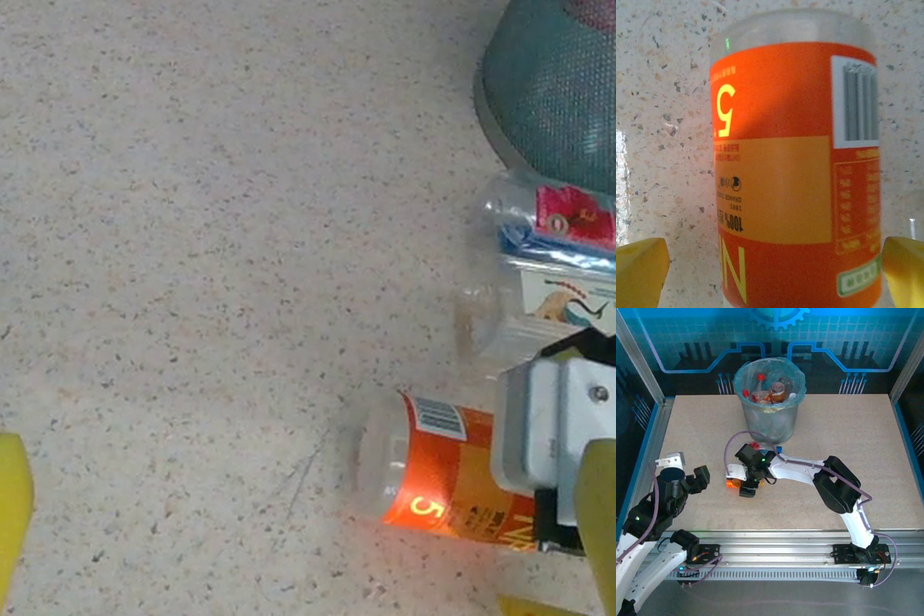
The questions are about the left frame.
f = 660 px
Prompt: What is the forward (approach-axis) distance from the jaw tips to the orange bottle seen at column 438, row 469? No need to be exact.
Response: 14 cm in the pointing direction.

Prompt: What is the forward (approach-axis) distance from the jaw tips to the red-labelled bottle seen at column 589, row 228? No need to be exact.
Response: 27 cm in the pointing direction.

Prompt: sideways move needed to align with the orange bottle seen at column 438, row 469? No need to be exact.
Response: It comes to 6 cm right.

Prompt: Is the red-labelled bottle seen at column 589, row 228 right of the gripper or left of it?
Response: The answer is right.

